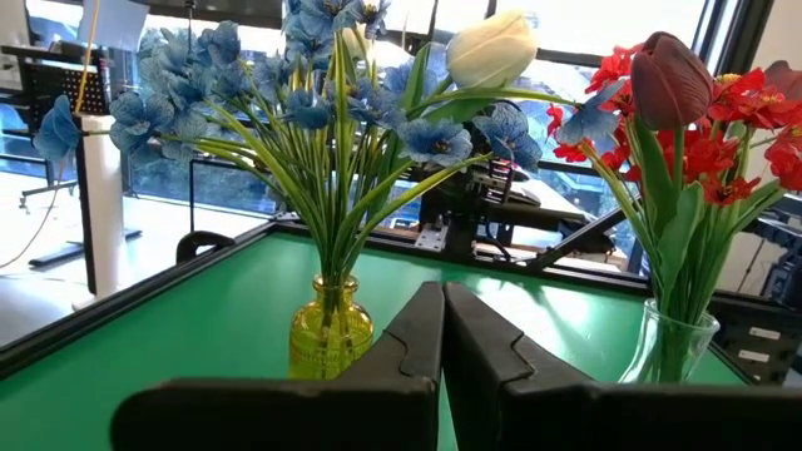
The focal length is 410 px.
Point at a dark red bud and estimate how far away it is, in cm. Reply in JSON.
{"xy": [671, 78], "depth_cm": 18.7}
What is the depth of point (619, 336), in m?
0.585
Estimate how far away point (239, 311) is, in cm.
52.5
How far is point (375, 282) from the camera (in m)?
0.658
